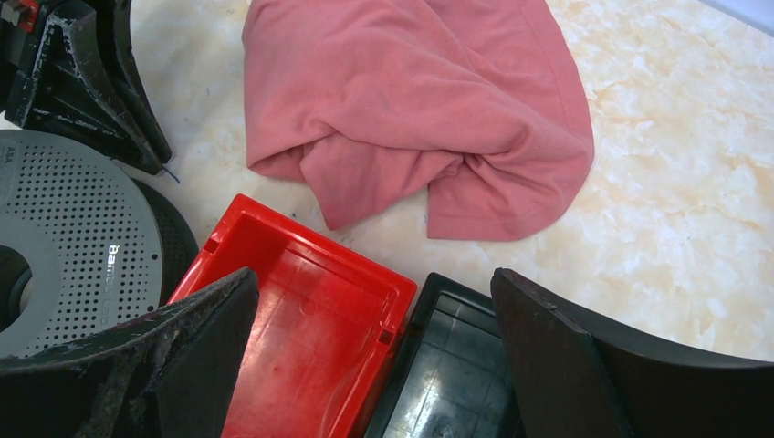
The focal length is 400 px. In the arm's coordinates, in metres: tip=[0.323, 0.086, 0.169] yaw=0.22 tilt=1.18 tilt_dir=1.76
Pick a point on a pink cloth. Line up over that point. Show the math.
Pink cloth: pixel (412, 95)
Going straight down, the gripper lands at: (362, 310)
Error right in the image ≈ 0.030 m
Error up in the image ≈ 0.147 m
Image right, in the arm's axes = (cos(yaw), sin(yaw)) = (cos(0.22), sin(0.22)) = (0.976, 0.218)
Image up, in the arm's axes = (-sin(yaw), cos(yaw)) = (-0.218, 0.976)
Move = error right × image right + error up × image up = 0.030 × (0.976, 0.218) + 0.147 × (-0.218, 0.976) = (-0.003, 0.150) m
New position = tip + move = (0.323, 0.086) + (-0.003, 0.150) = (0.320, 0.236) m
Length of the move = √((-0.003)² + 0.150²) = 0.150 m
Lined up already (within 0.02 m)? 0.150 ≥ 0.02, so no
